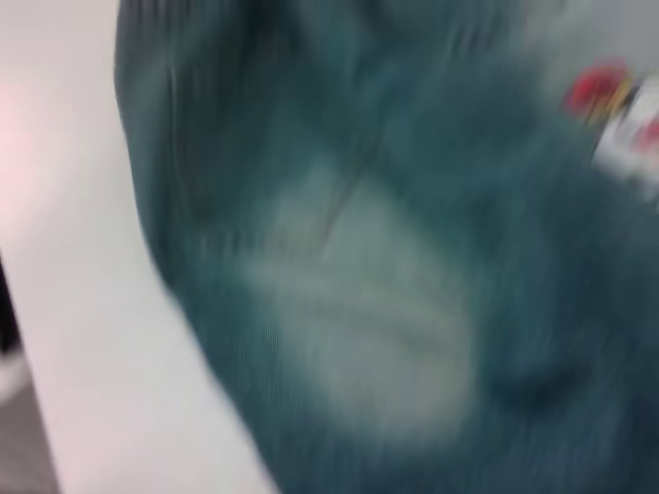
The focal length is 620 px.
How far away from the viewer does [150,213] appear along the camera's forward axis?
1.219 feet

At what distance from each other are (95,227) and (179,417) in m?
0.160

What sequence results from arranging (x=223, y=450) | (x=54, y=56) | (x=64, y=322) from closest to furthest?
(x=223, y=450) → (x=64, y=322) → (x=54, y=56)

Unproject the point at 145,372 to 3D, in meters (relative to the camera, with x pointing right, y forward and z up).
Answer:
(-0.105, 0.344, -0.068)

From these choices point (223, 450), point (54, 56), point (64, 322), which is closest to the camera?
point (223, 450)

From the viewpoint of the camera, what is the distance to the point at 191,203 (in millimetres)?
368

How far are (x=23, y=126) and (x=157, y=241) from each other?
225mm

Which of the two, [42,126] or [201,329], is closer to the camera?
[201,329]

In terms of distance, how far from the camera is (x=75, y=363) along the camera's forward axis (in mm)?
369

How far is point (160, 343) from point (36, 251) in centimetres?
14.5

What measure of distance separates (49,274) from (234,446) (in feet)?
0.649

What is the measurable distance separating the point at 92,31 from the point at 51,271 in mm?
224

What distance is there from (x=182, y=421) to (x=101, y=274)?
12.4 cm

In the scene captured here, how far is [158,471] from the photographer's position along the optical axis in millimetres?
312

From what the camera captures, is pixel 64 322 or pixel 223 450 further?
pixel 64 322

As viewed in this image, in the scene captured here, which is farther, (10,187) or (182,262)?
(10,187)

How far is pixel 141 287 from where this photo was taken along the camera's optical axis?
0.373m

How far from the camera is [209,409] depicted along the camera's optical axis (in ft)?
1.027

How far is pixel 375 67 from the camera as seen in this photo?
35.4cm

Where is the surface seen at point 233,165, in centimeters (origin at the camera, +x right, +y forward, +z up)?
(-6.2, 37.2, 5.0)

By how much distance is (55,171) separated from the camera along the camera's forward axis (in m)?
0.463

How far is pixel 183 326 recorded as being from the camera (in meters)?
0.345

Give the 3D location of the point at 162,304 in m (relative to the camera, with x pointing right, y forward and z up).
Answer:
(-0.100, 0.359, -0.032)
